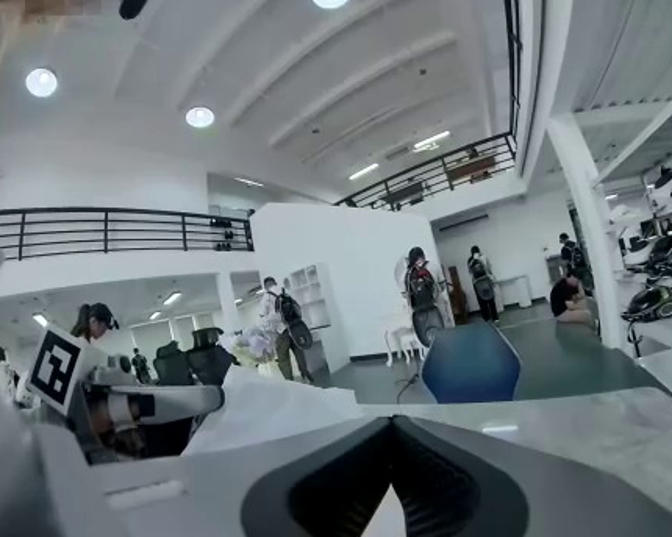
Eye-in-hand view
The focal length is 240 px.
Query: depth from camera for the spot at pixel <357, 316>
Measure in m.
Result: 4.00m.
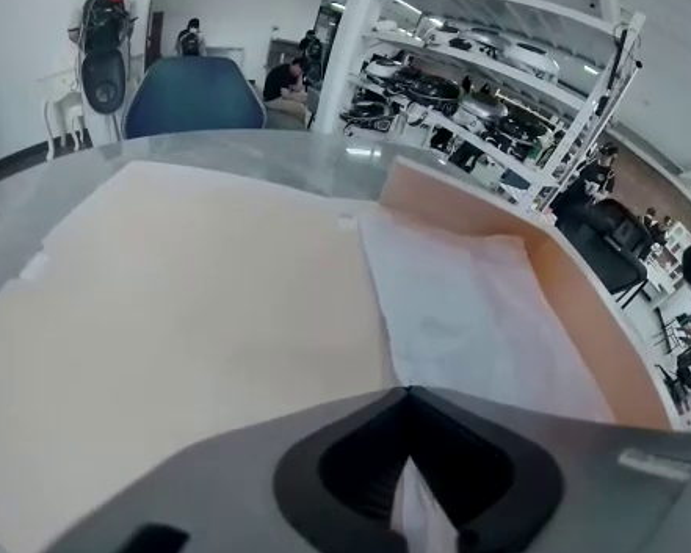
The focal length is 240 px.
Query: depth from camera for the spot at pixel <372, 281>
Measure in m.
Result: 0.17m.
